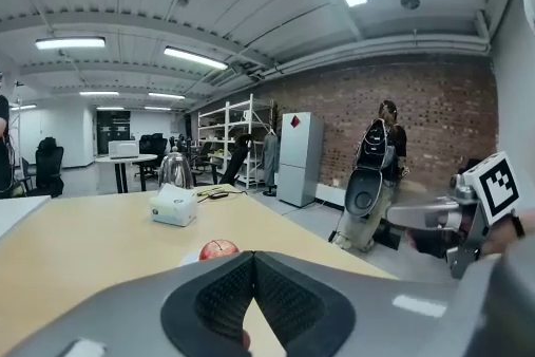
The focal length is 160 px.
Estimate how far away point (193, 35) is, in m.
1.976
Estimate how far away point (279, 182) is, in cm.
278.1
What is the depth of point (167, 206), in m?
0.459
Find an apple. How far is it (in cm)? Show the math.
Pixel: (217, 249)
Opposite edges: (200, 251), (235, 246)
Apparent size = sqrt((235 - 200)^2 + (251 - 246)^2) = 35 px
Physical size: about 6.4 cm
Distance = focal length * physical size / apparent size = 160 * 6.4 / 35 = 29.3 cm
